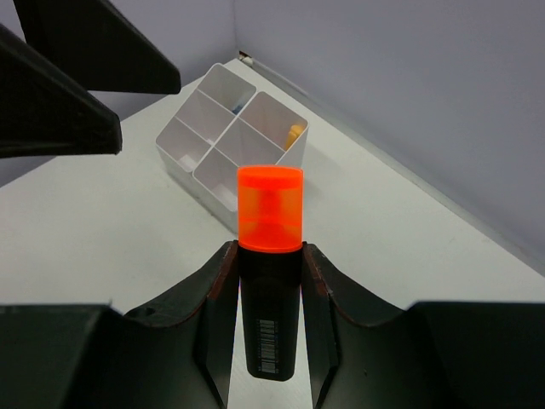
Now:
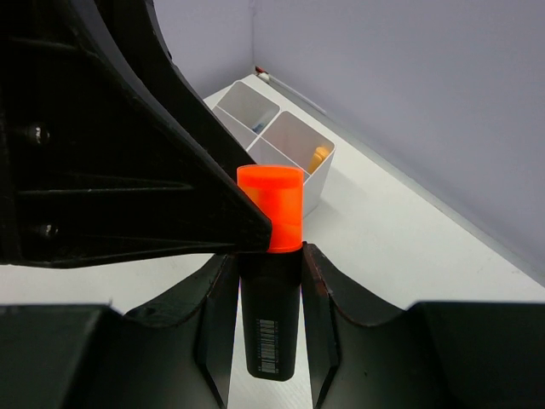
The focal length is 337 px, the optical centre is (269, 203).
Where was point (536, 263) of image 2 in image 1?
[505, 232]
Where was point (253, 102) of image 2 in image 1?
[231, 84]
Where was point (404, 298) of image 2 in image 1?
[378, 268]
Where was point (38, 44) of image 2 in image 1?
out of view
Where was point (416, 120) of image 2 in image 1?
[391, 98]
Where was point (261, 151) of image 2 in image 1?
[241, 131]
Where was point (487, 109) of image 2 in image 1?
[454, 84]
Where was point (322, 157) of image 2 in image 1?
[297, 134]
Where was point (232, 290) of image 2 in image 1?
on the gripper
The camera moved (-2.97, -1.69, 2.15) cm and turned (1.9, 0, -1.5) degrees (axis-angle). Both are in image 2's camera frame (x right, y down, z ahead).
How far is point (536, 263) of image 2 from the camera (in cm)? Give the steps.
Same point in image 1: (505, 232)
Lens distortion: small
Corrected for the turn = (505, 232) rotated by (-1.9, 0, 1.5) degrees = (505, 249)
Disparity in x = 505 - 536 = -31 px
Pixels from centre = 505 - 269 = 236 px
Depth = (focal length * move right - pixels from centre * move ahead) / disparity = (337 * (-2.97) - 236 * 2.15) / (-31) = (-1000.89 - 507.4) / (-31) = -1508.29 / (-31) = 48.7 cm
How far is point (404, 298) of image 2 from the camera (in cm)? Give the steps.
Same point in image 1: (378, 268)
Lens distortion: small
Corrected for the turn = (378, 268) rotated by (-1.9, 0, 1.5) degrees = (377, 283)
Disparity in x = 377 - 404 = -27 px
Pixels from centre = 377 - 269 = 108 px
Depth = (focal length * move right - pixels from centre * move ahead) / disparity = (337 * (-2.97) - 108 * 2.15) / (-27) = (-1000.89 - 232.2) / (-27) = -1233.09 / (-27) = 45.7 cm
